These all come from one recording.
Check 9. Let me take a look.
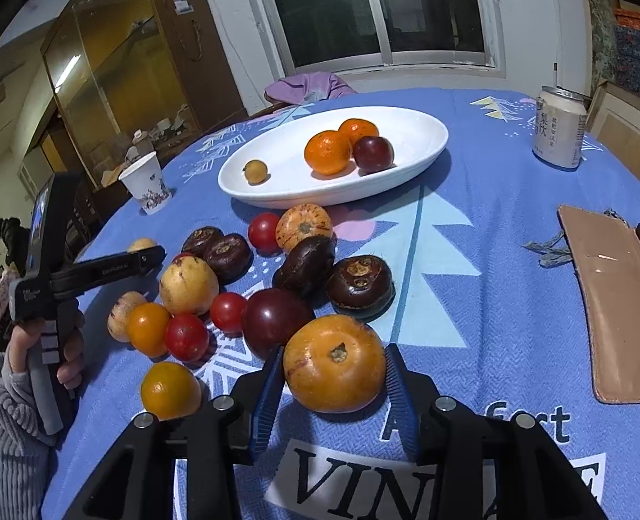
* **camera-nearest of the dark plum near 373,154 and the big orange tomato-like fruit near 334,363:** the big orange tomato-like fruit
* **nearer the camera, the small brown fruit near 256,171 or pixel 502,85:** the small brown fruit near 256,171
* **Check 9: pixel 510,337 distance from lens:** 0.115 m
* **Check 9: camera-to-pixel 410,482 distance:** 0.083 m
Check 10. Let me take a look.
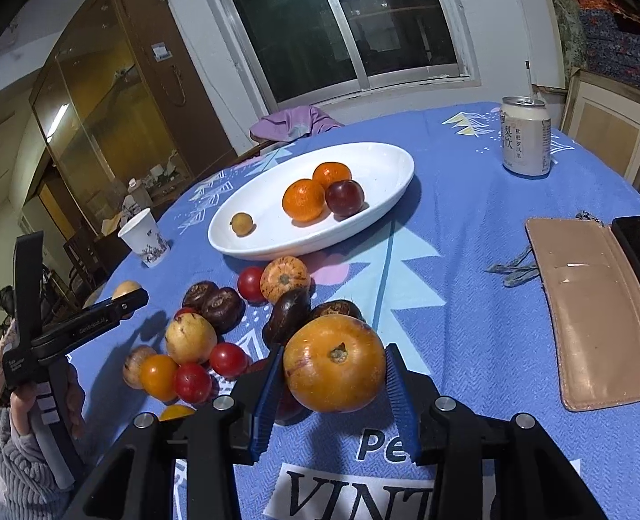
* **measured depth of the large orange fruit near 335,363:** 0.100 m
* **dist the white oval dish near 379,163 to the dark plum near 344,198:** 0.124 m
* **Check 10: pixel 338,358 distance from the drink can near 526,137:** 0.301 m
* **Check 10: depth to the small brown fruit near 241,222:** 0.322 m
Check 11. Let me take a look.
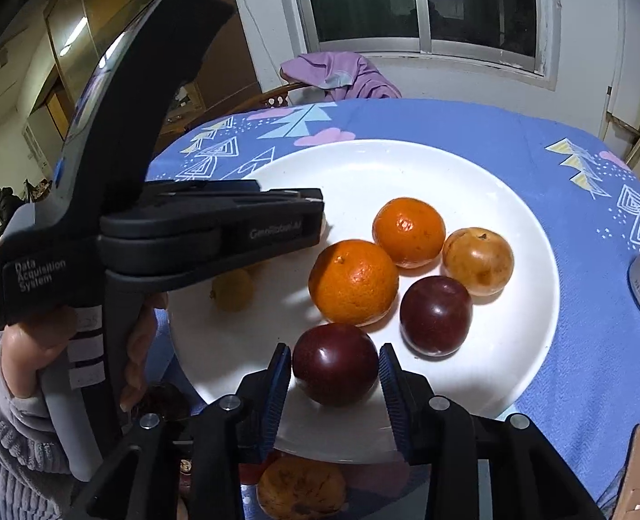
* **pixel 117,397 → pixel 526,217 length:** 0.261 m
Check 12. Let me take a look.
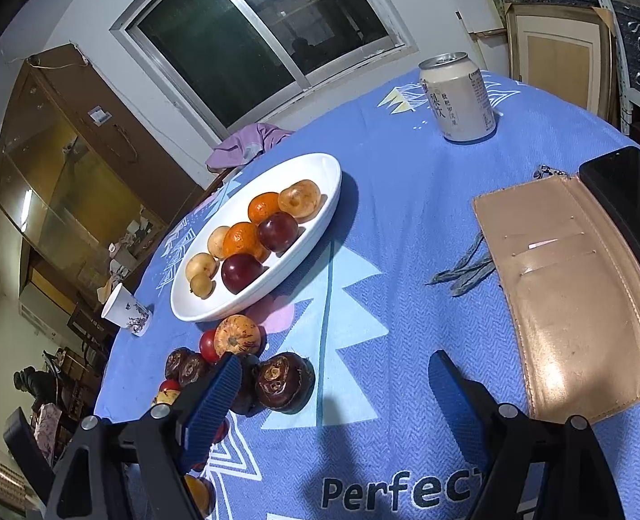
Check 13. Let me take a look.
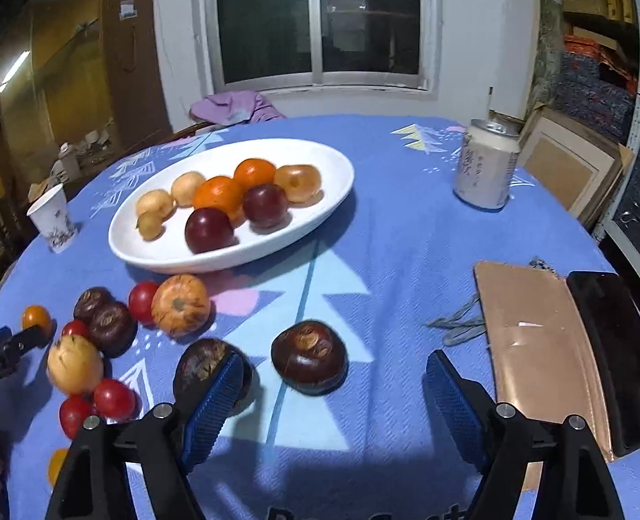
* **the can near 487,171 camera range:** 0.232 m
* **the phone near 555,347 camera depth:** 0.127 m
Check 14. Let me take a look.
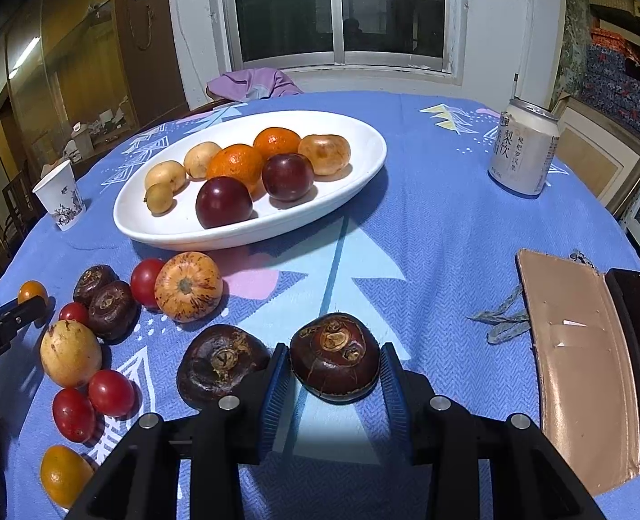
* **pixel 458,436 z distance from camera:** 0.056 m
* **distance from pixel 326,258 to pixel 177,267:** 0.091 m
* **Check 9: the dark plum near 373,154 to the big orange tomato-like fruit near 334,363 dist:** 0.191 m
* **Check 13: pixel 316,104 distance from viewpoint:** 1.213 m
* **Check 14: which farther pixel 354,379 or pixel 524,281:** pixel 524,281
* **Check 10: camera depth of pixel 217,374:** 0.195 m
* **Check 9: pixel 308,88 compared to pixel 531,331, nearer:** pixel 531,331
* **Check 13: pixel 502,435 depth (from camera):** 0.053 m
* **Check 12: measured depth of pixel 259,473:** 0.143 m
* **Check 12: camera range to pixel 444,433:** 0.103 m
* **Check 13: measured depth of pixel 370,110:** 1.203 m
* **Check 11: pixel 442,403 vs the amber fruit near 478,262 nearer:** pixel 442,403
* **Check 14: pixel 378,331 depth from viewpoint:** 0.137 m
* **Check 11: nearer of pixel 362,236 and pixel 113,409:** pixel 113,409
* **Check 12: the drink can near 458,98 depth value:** 0.206 m
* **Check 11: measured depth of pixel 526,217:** 0.154 m
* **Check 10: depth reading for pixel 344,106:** 1.268 m
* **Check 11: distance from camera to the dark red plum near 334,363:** 0.105 m
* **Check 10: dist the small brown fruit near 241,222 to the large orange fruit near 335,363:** 0.258 m
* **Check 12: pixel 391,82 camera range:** 0.494 m
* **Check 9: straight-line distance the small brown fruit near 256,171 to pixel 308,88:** 0.947 m
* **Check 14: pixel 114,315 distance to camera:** 0.138 m
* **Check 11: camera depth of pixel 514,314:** 0.131 m
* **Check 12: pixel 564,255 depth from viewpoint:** 0.114 m
